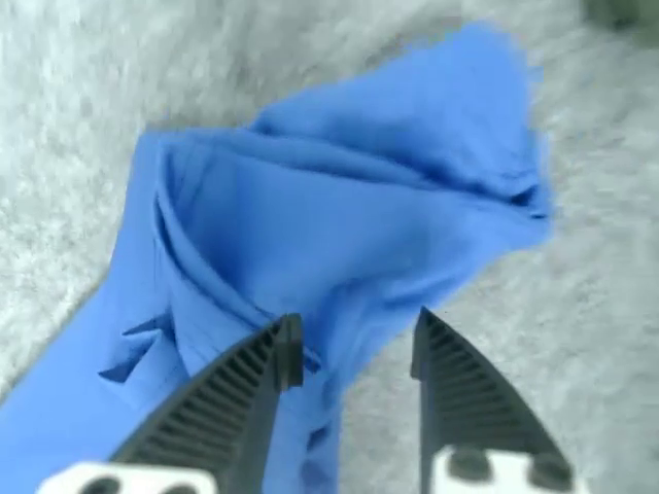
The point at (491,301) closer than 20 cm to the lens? Yes.
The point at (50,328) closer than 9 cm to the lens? No.
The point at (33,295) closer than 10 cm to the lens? No.
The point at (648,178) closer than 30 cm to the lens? Yes.
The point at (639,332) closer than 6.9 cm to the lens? No.
